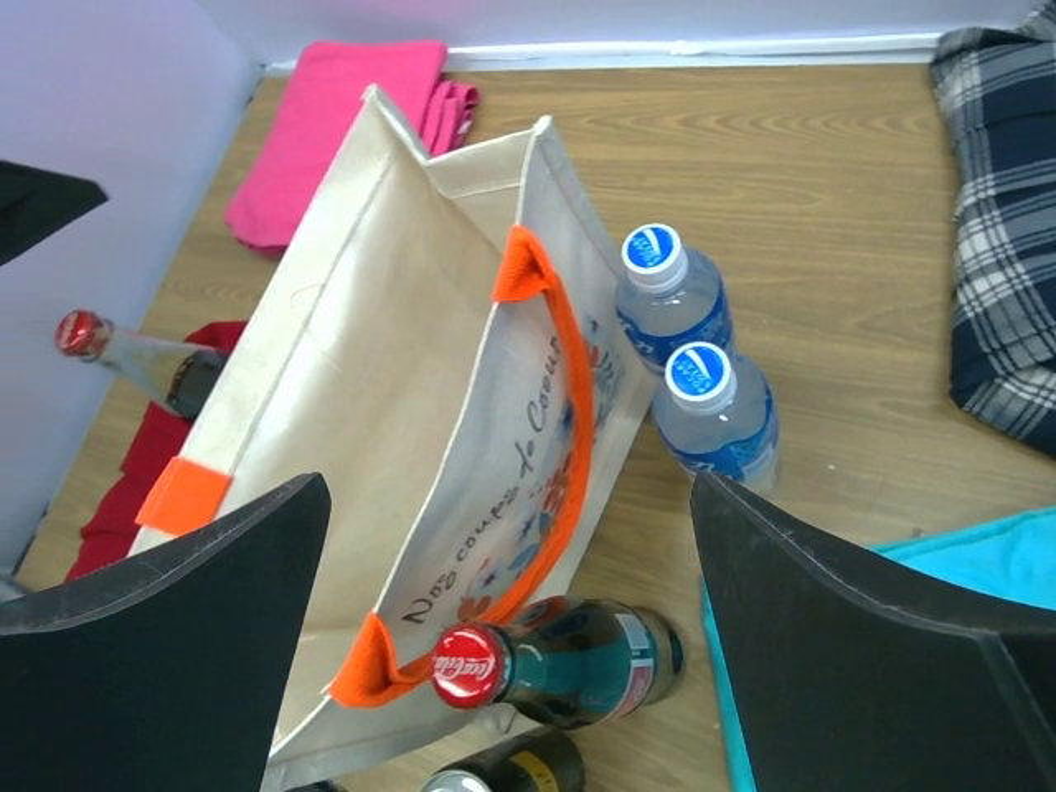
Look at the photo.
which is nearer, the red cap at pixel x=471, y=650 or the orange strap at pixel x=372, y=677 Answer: Closer: the red cap
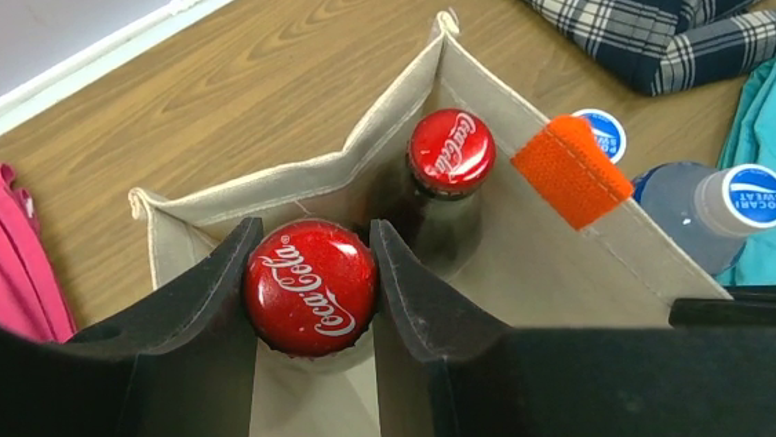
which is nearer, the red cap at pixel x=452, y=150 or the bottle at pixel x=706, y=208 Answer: Closer: the red cap
